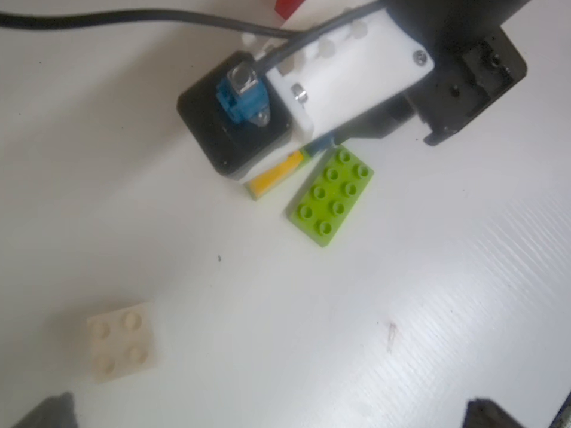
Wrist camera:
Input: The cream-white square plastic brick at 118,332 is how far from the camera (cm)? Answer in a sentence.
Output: Along the camera's viewing axis, the cream-white square plastic brick at 118,332 is 20.4 centimeters out.
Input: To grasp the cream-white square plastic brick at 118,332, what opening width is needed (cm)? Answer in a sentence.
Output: The span of the cream-white square plastic brick at 118,332 from edge to edge is 3.1 centimeters.
